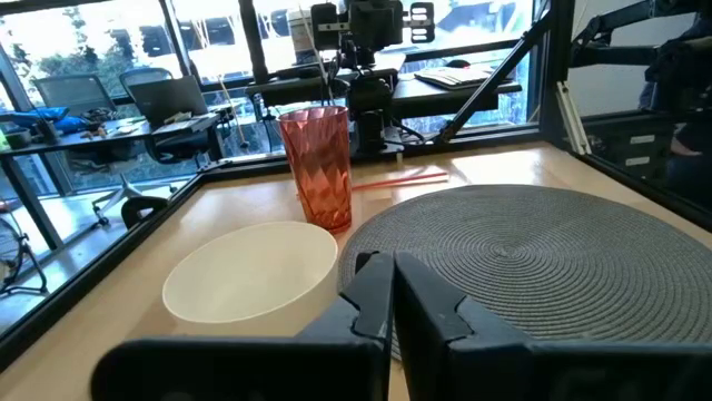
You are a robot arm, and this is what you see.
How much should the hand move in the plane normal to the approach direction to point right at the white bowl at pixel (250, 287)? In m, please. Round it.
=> 0.13 meters left, 0.17 meters down
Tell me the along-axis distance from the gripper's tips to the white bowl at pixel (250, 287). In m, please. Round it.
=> 0.24 meters
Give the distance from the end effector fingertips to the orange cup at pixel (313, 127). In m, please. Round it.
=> 0.36 meters
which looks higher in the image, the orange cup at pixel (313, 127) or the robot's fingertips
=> the orange cup at pixel (313, 127)
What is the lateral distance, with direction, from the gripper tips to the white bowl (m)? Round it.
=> 0.13 meters left
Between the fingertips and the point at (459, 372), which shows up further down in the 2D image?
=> the point at (459, 372)
